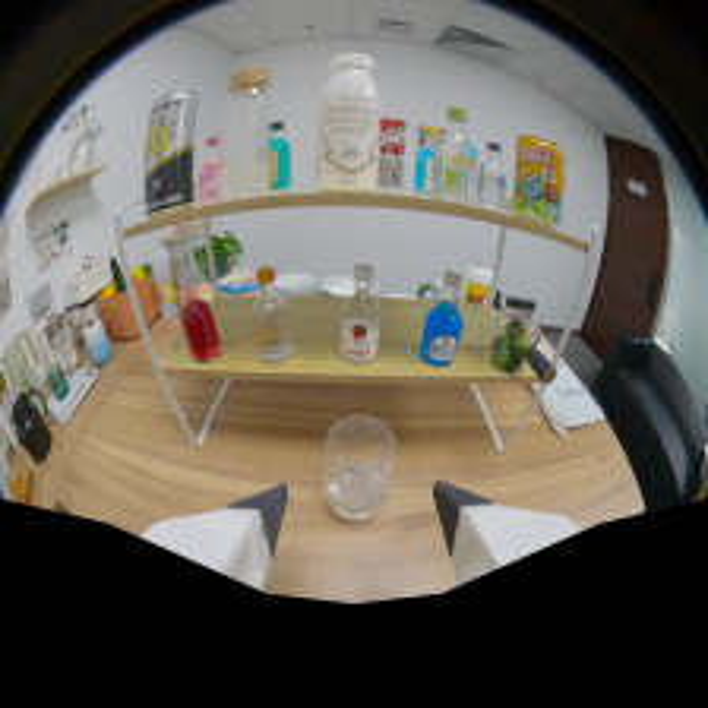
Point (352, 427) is 5 in above the table.
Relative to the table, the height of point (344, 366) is 6 in.
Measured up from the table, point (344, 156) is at 14 in.
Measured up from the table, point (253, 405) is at 0 in.
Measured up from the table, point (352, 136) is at 15 in.
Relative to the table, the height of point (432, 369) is 6 in.
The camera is 13 in above the table.
